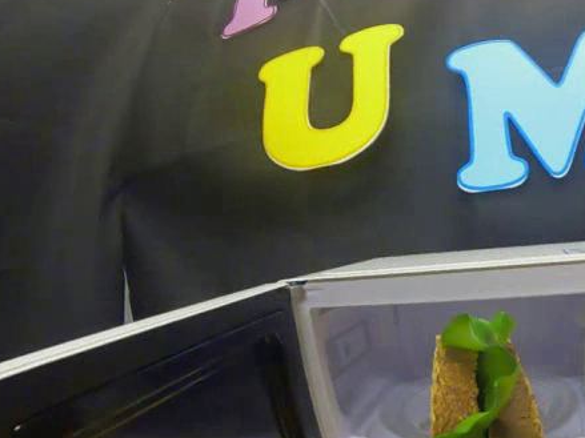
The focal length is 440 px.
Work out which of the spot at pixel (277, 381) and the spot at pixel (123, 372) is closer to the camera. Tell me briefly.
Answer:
the spot at pixel (123, 372)
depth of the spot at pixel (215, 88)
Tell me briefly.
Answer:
Maybe 968mm.
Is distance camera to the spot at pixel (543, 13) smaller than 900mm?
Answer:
yes
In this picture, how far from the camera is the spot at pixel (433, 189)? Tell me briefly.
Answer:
Estimated at 653mm.
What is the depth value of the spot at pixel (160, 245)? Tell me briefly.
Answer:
It's 987mm away.
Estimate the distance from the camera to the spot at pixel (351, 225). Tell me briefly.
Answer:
734mm from the camera.
